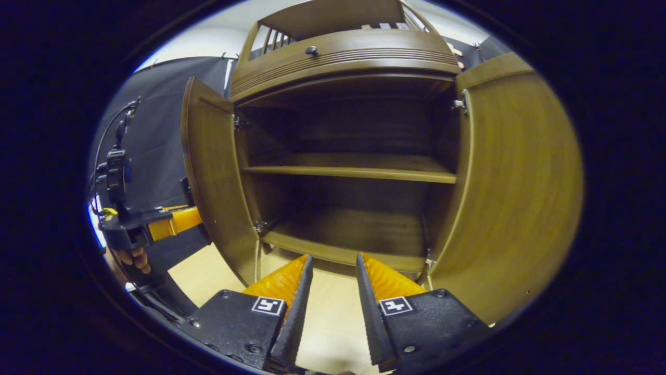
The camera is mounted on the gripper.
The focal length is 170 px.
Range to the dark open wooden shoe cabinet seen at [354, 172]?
Looks like 31.5 cm.
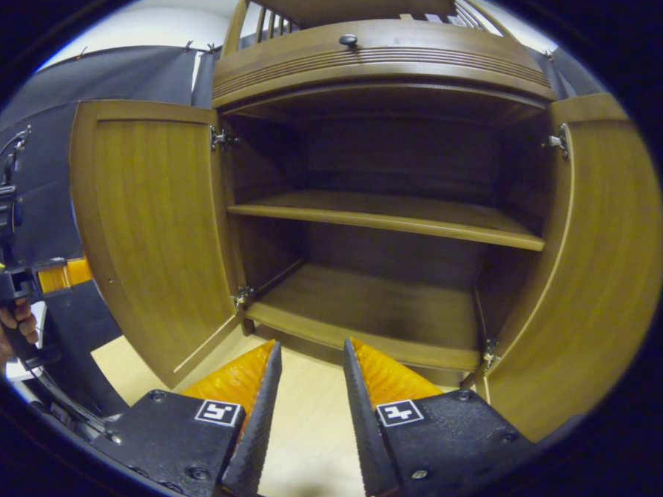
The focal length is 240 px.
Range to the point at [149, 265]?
Looks like 27.9 cm.
